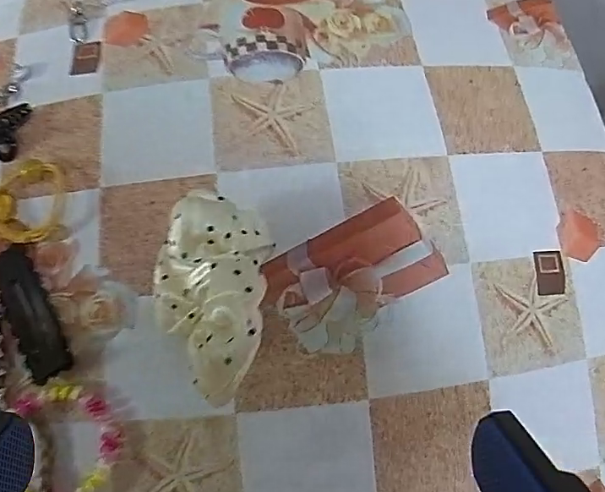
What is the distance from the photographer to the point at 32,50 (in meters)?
0.30

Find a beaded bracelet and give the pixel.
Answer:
(79, 444)

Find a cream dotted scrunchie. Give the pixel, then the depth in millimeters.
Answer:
(214,284), 193 millimeters

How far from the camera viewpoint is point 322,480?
0.783ft

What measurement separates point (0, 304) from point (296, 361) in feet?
0.54

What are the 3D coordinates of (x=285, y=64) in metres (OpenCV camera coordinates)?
(-0.009, -0.110, 0.303)

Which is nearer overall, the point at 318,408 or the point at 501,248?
the point at 318,408

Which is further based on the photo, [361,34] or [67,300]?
[361,34]

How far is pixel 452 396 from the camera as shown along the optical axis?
25.4 cm

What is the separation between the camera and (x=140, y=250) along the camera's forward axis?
0.27 meters

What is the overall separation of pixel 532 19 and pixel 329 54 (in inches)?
6.39

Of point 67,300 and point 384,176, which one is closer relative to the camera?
point 67,300

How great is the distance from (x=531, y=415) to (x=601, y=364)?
5.5 cm

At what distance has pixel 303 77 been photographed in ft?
0.99

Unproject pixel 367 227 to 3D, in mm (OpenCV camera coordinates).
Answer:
(35, -10, 277)

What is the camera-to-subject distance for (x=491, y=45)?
1.048ft

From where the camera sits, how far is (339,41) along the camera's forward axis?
1.020 ft

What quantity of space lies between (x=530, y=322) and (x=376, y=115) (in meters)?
0.15

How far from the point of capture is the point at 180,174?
27.9 centimetres
